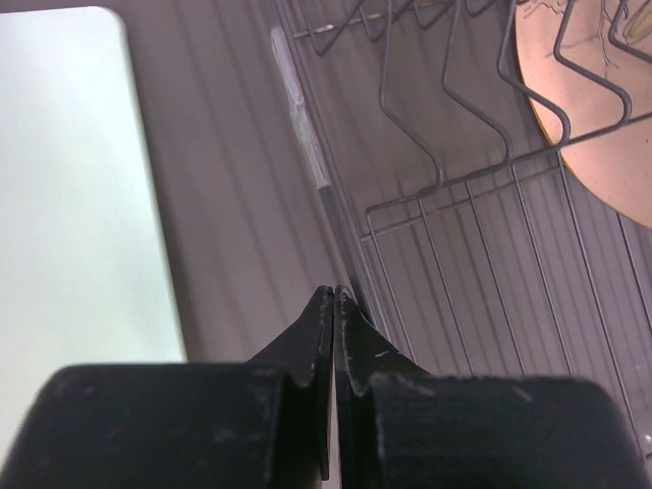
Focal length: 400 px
depth reading for point x=88, y=467: 1.2 inches
depth reading for point x=404, y=139: 9.1 inches
depth reading for point x=210, y=267: 8.5 inches
